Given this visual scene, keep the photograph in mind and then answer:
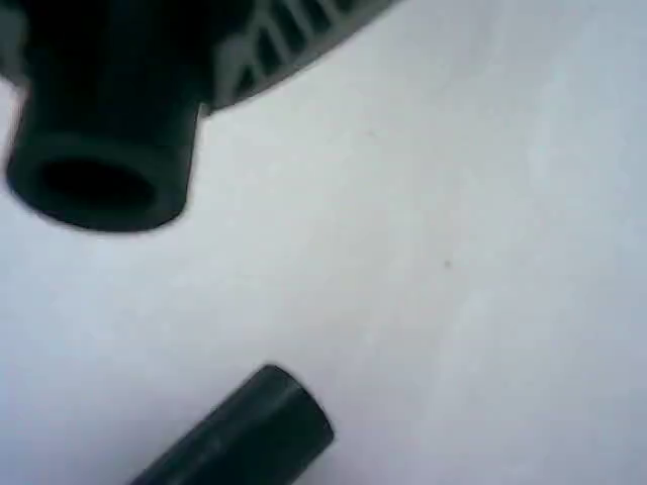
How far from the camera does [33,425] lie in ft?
0.79

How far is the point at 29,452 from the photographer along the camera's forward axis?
0.809 ft

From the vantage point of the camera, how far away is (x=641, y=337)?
22.4 centimetres
